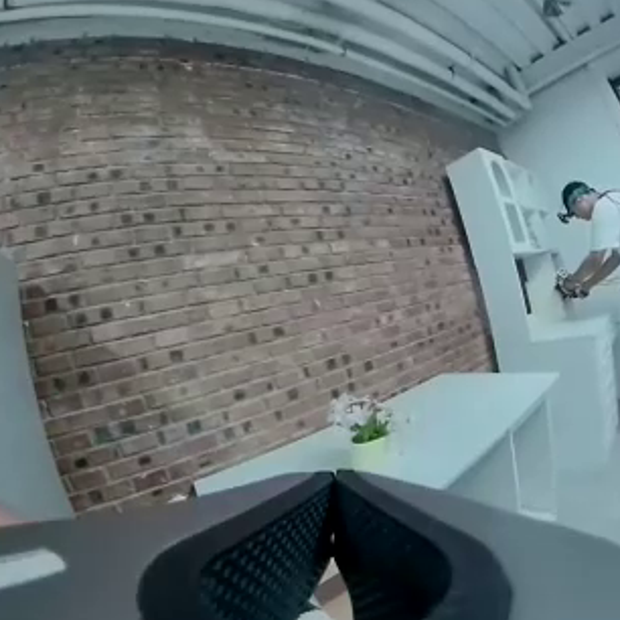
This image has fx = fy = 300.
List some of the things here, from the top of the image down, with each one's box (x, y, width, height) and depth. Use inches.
1. white shelf cabinet: [468, 150, 79, 105], 65.2 in
2. potted white flower: [330, 395, 63, 77], 28.4 in

